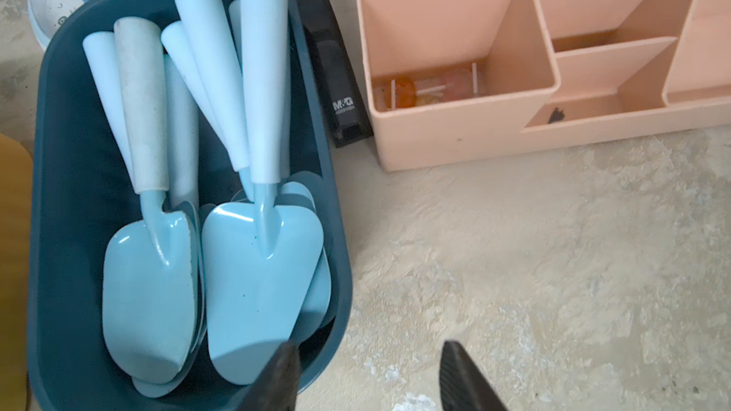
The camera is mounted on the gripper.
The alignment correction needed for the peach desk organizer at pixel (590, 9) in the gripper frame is 12.8 cm to the right and 8.4 cm up.
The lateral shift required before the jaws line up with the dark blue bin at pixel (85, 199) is 18.1 cm to the left.
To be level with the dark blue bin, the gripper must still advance 11.9 cm.
